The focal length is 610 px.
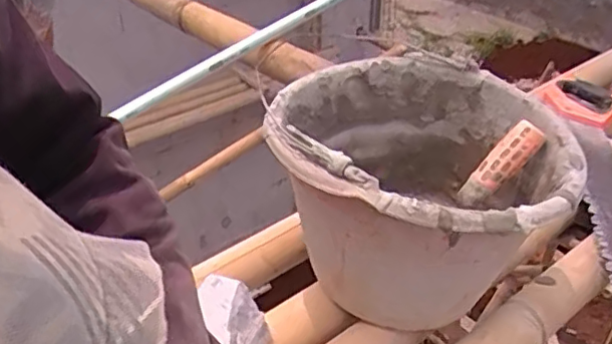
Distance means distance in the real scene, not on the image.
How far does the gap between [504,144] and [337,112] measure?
0.645ft

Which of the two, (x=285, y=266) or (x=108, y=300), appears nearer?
(x=108, y=300)

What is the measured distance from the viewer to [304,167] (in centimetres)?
52.1

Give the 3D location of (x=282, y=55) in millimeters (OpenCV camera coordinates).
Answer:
(-53, -260, 1371)

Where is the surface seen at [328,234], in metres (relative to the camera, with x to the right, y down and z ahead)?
(0.021, 0.059, 0.581)

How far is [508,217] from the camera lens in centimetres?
47.2

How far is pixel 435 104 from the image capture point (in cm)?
69.4

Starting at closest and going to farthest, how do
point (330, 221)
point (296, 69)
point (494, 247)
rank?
point (494, 247), point (330, 221), point (296, 69)

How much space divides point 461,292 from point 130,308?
46.8 cm

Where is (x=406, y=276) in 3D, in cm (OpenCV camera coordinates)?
(9.1, 9.4, 55.5)

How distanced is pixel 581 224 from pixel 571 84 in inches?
13.70

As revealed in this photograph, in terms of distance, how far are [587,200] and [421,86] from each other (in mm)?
240

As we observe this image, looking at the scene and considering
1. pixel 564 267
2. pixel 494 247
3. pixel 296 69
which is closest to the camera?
pixel 494 247

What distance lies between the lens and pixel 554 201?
0.489 m

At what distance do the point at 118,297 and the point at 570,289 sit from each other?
1.989ft

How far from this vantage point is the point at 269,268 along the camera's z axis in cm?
73.7

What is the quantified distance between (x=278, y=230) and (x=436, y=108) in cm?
22.9

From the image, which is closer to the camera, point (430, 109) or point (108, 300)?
point (108, 300)

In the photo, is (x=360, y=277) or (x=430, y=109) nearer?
(x=360, y=277)

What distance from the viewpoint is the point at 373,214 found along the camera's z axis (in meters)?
0.501

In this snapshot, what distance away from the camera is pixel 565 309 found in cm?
65.1

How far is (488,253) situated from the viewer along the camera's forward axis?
51.8 centimetres

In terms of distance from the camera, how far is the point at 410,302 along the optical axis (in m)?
0.582
